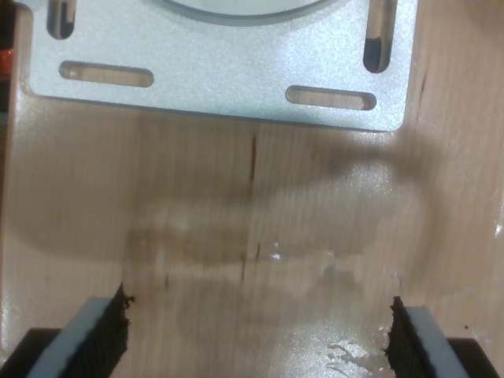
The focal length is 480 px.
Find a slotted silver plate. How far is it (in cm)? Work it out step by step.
Pixel: (229, 87)
Edge pixels: (31, 65), (409, 65)
Span in the image = 409 − 31 = 378 px
Actual span ≈ 12.9 cm
Distance from the camera = focal length × actual span / span in the image = 480 × 12.9 / 378 = 16.4 cm
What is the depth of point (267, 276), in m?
0.177
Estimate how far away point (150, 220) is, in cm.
17.4
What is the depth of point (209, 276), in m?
0.176
